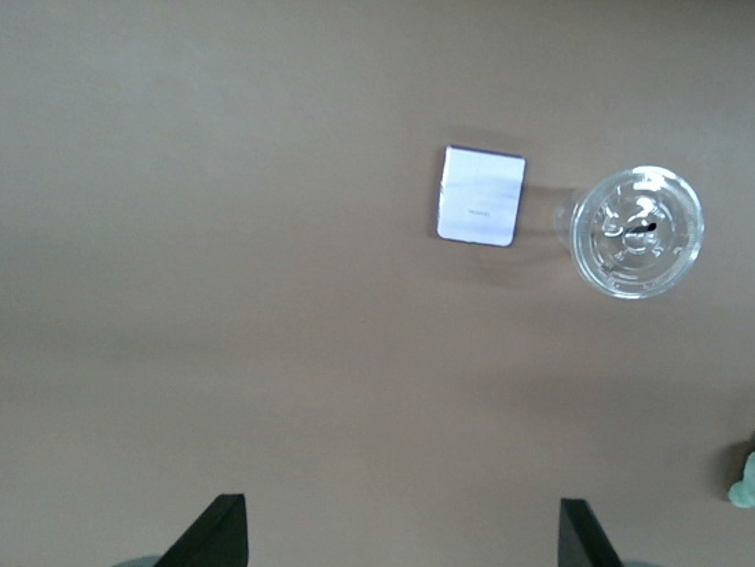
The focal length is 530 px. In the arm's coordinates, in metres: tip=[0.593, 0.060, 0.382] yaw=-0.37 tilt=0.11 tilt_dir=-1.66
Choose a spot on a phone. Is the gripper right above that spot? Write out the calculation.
Phone: at (479, 197)
Spot straight below the gripper: (417, 290)
Error right in the picture ≈ 0.062 m
Error up in the picture ≈ 0.093 m
Picture right, in the arm's axes = (cos(yaw), sin(yaw)) = (cos(-0.37), sin(-0.37)) = (0.932, -0.362)
Picture up, in the arm's axes = (-sin(yaw), cos(yaw)) = (0.362, 0.932)
Move = error right × picture right + error up × picture up = 0.062 × (0.932, -0.362) + 0.093 × (0.362, 0.932) = (0.091, 0.064) m
Goal = tip + move = (0.593, 0.060) + (0.091, 0.064) = (0.684, 0.124) m
Length of the move = √(0.091² + 0.064²) = 0.111 m
Lined up (within 0.02 m)? 0.111 ≥ 0.02, so no
